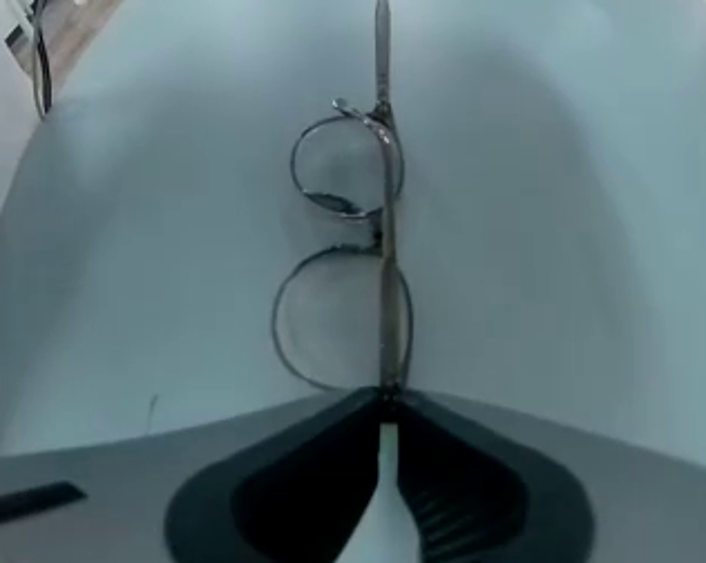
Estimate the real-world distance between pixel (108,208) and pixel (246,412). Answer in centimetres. 14.1 cm
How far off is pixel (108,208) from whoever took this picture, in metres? 0.175 m
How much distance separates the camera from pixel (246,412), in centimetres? 13.5 cm
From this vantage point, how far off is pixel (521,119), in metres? 0.173 m
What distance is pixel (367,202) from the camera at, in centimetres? 16.0 cm
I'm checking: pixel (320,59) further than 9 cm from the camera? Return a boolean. True
